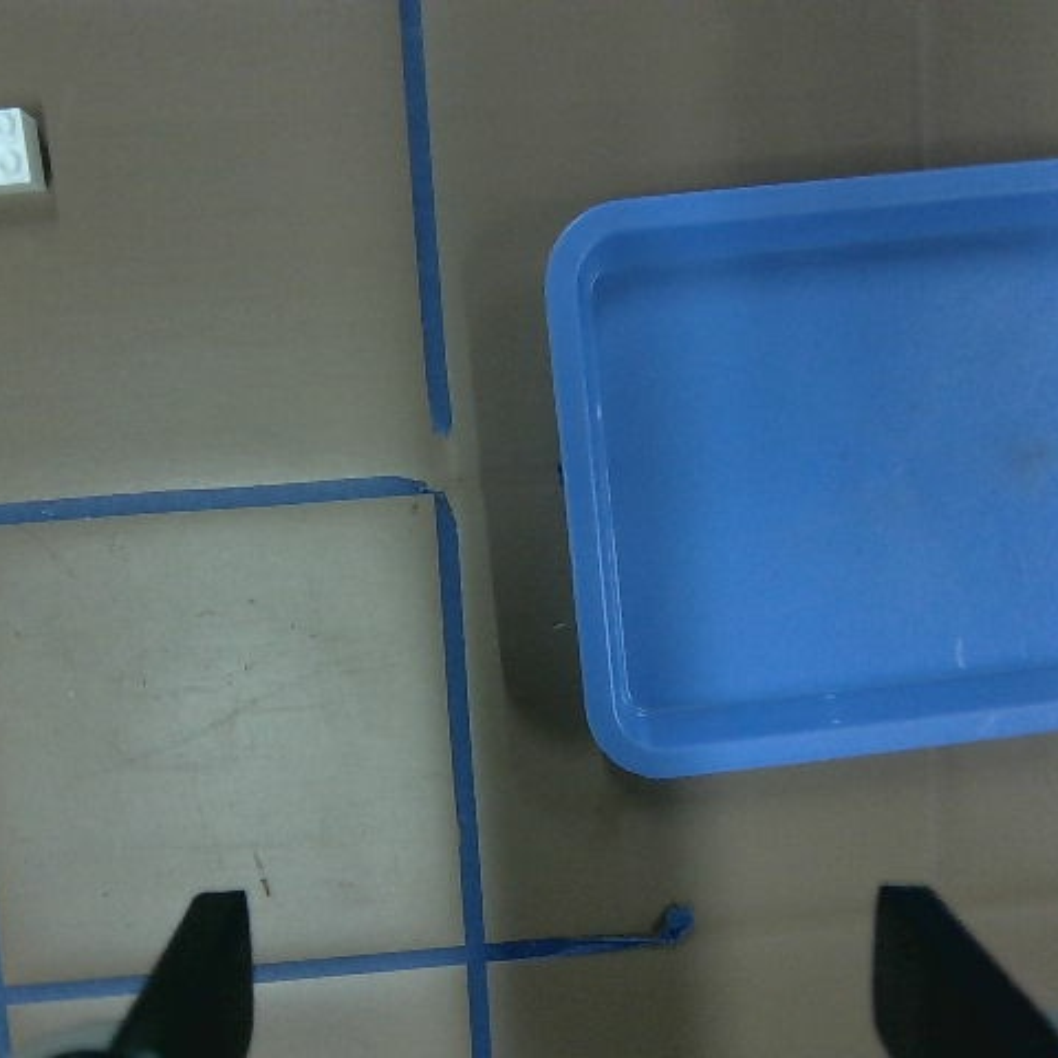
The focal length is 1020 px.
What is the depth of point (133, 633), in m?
0.496
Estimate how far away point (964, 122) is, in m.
0.489
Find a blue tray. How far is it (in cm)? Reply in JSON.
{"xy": [871, 408], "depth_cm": 50.0}
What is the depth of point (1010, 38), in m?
0.486
